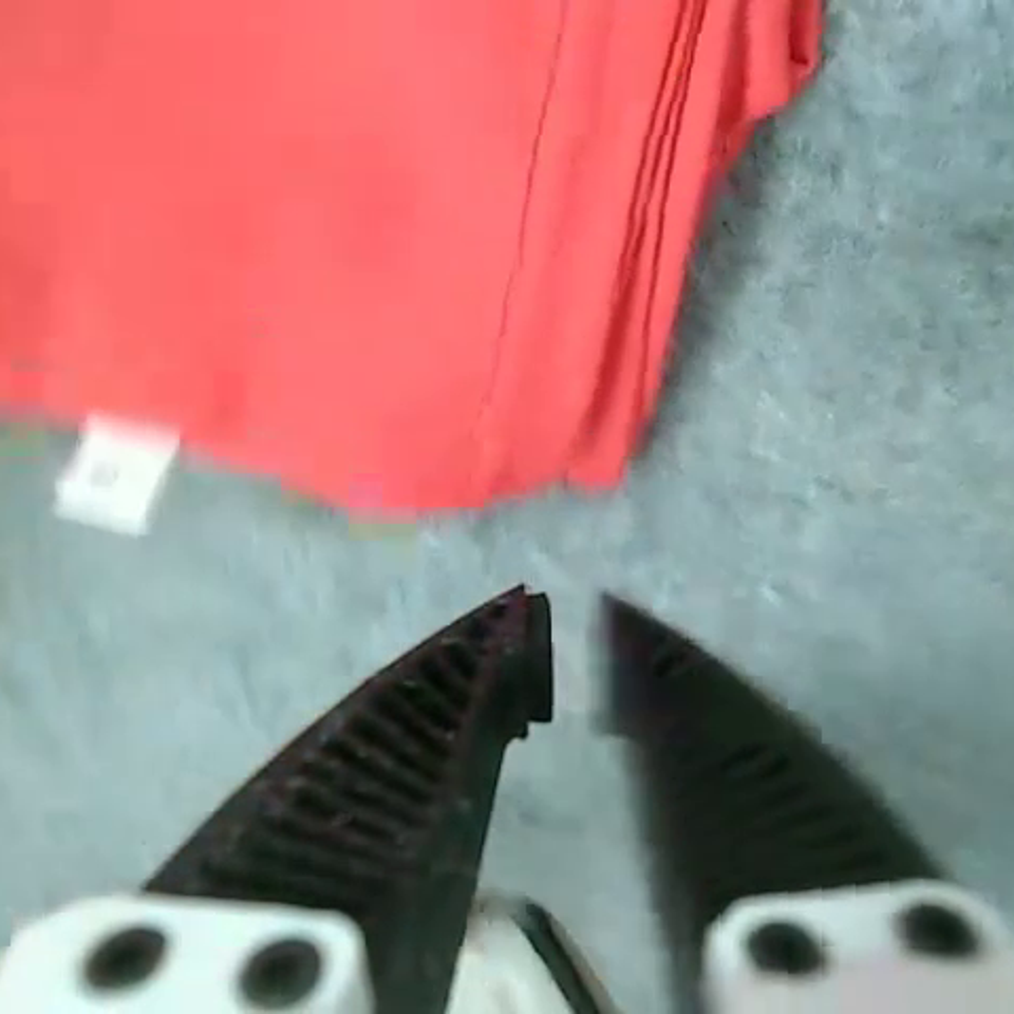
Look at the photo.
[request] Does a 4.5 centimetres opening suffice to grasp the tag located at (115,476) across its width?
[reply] yes
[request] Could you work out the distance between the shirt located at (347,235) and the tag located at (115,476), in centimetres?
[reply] 7 centimetres
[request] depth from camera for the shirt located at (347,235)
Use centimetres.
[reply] 18 centimetres
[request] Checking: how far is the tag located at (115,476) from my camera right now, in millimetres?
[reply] 203 millimetres
